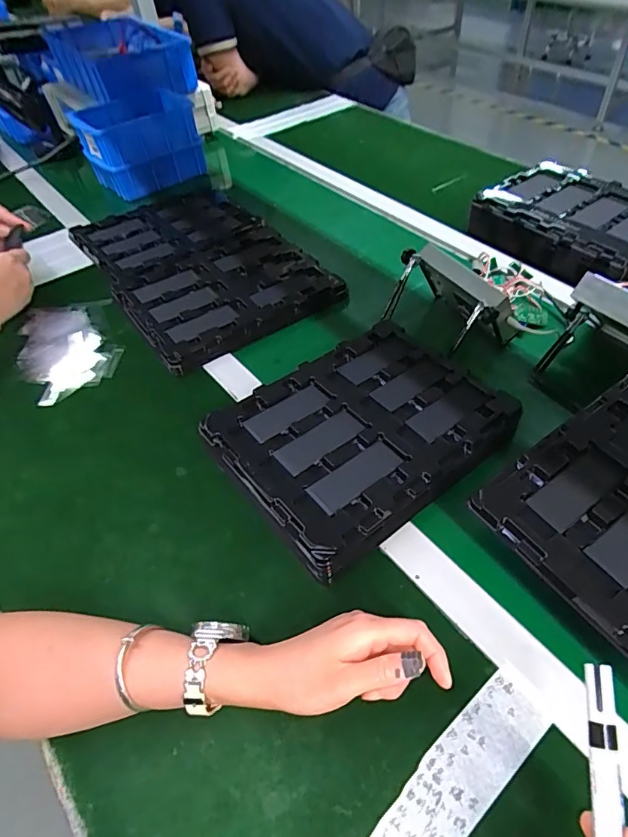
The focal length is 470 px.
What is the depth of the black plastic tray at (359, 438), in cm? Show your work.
Edge pixels: (305, 568), (517, 401)
Physical size ≈ 29.3 cm
Size in the image = sqrt((517 - 305)^2 + (568 - 401)^2) = 270 px
Depth = focal length * physical size / size in the image = 470 * 29.3 / 270 = 51.0 cm
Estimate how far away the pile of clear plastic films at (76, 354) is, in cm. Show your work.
Edge pixels: (18, 354), (122, 354)
Physical size ≈ 14.1 cm
Size in the image = 122 - 18 = 104 px
Depth = focal length * physical size / size in the image = 470 * 14.1 / 104 = 63.7 cm
